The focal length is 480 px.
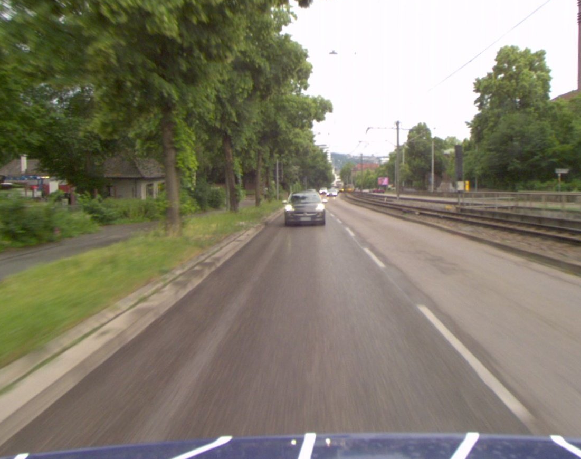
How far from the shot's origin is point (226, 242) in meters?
13.3

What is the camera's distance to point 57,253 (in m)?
12.4

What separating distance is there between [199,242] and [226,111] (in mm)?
9496

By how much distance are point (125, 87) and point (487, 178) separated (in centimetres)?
5254

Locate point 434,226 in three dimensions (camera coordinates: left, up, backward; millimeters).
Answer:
(-5295, 137, -17425)

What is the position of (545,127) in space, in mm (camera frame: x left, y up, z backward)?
(-27033, 10797, -48896)

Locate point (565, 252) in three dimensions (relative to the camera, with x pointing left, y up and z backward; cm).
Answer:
(-636, -53, -1084)

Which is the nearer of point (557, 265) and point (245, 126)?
point (557, 265)

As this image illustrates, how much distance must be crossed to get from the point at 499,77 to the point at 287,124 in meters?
38.1

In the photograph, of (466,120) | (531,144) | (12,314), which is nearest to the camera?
(12,314)

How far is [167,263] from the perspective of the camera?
30.3ft

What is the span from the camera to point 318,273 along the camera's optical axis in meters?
9.61

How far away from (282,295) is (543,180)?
4986 cm

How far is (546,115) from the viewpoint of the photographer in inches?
2018

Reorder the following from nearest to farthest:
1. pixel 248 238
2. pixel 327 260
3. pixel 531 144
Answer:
1. pixel 327 260
2. pixel 248 238
3. pixel 531 144

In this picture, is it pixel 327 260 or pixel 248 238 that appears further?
pixel 248 238

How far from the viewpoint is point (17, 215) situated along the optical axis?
1307cm

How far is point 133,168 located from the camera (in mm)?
41522

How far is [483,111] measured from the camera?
53.6 metres

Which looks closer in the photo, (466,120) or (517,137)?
(517,137)

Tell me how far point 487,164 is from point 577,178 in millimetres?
10194

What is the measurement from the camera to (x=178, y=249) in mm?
10811

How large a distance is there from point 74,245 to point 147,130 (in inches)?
311
